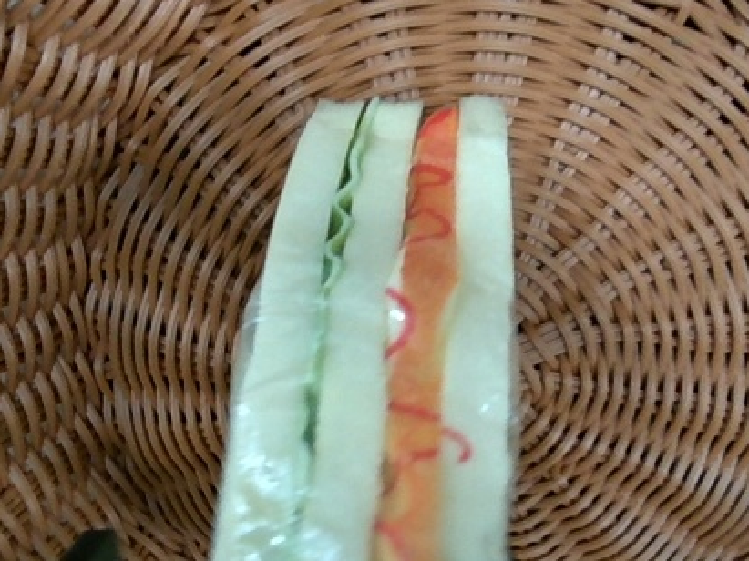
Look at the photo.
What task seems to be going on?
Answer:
Picking or placing a wrapped sandwich
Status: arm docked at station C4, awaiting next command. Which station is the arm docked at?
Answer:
Station C4
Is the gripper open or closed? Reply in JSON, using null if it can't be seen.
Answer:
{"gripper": null}
The gripper tips — how far from the sandwich near (372, 481), in m?
Answer:
Approx. 0.059 metres
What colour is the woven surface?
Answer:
The woven surface is brown.
